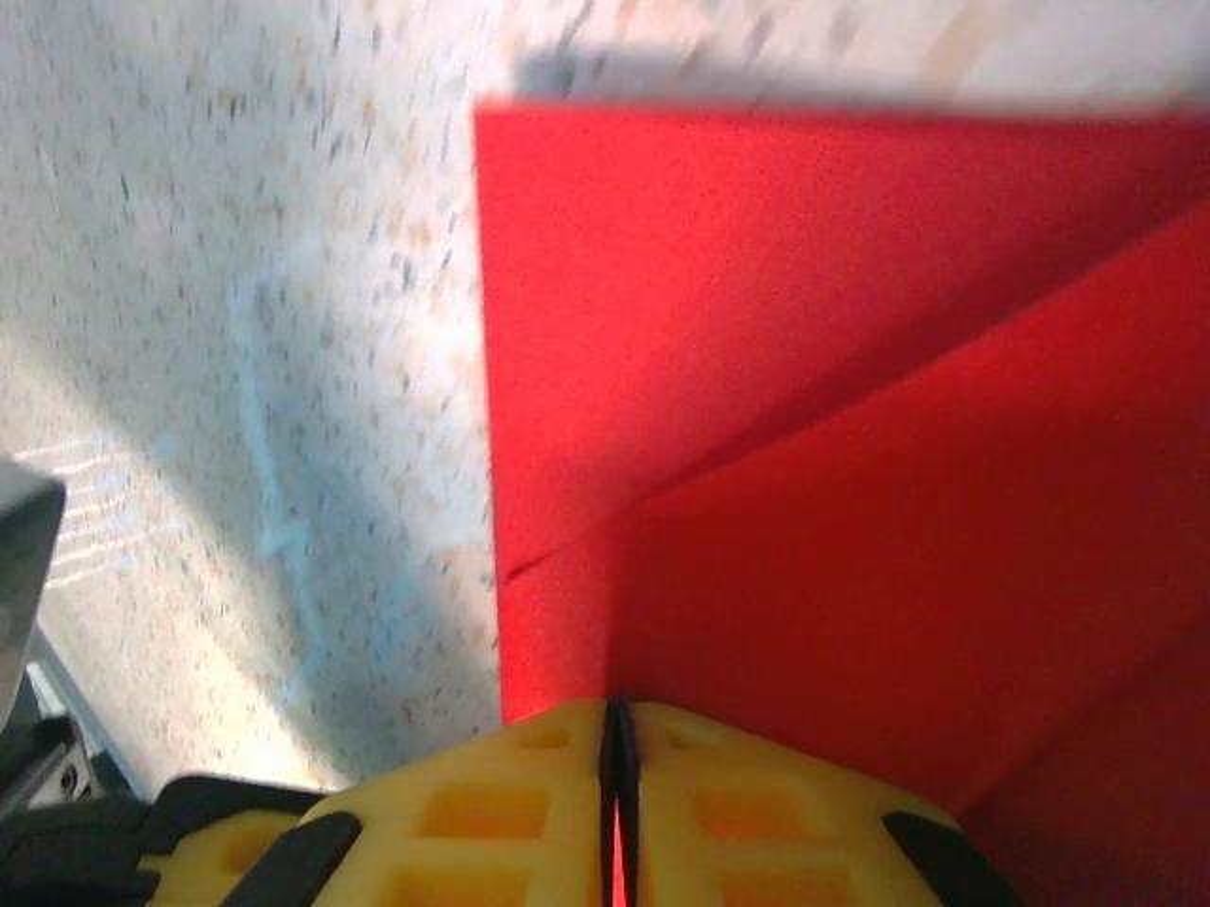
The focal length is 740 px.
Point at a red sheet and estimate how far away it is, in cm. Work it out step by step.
Location: (846, 509)
Opposite edges: (844, 119), (844, 762)
Apparent span = 762 - 119 = 643 px
Real span ≈ 5.6 cm
Distance = focal length · real span / apparent span = 740 · 5.6 / 643 = 6.4 cm
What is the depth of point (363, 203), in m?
0.10
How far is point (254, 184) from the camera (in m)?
0.12
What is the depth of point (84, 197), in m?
0.18
